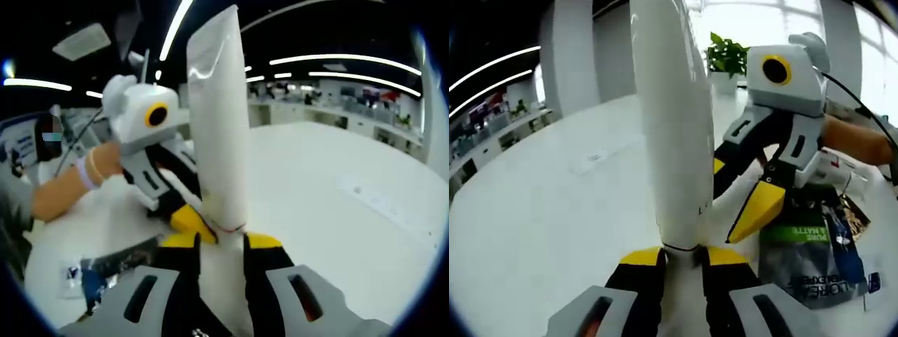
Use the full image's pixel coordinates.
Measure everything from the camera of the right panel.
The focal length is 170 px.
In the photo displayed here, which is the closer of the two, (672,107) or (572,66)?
(672,107)

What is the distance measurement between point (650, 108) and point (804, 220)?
0.555 feet

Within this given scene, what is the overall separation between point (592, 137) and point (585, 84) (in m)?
2.56

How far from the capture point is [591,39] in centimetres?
192.7

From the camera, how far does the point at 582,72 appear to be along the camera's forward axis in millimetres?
2096

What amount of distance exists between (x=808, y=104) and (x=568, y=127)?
25.25 inches

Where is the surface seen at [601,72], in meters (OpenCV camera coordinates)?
(-1.609, -2.106, 3.039)

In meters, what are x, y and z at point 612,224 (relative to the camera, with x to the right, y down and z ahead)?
(-0.060, 0.054, 0.151)

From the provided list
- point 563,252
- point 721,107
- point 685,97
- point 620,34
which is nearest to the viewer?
point 685,97

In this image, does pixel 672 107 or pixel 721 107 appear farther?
pixel 721 107

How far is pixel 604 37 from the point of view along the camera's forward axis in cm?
251.6

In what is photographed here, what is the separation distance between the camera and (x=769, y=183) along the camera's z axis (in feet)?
0.34

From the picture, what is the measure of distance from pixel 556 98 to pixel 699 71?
9.087 feet

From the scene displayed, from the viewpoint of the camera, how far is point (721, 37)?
0.74 m

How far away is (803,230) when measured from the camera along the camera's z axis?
0.12m

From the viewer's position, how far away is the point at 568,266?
4.25 inches

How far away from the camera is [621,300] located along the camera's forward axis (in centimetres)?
5.2

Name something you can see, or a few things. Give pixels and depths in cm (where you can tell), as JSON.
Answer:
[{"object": "white table", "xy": [535, 224]}, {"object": "green potted plant", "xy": [729, 53], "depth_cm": 71.9}]
